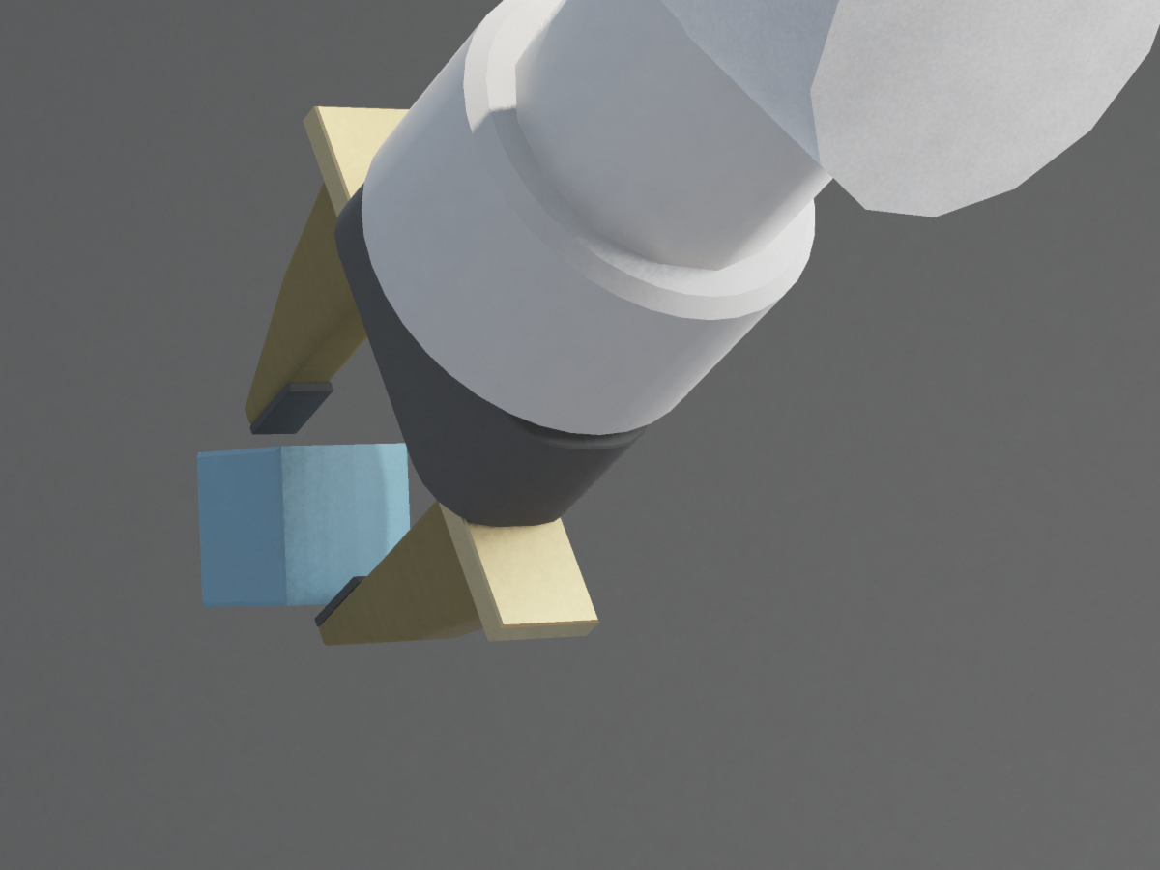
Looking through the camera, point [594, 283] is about 74.1 cm away.
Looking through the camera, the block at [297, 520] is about 84.0 cm away.
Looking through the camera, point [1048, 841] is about 107.5 cm away.
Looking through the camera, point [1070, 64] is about 70.5 cm away.
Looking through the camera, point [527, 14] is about 76.5 cm away.
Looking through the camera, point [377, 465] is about 85.2 cm away.
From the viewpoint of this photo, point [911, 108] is 69.0 cm away.
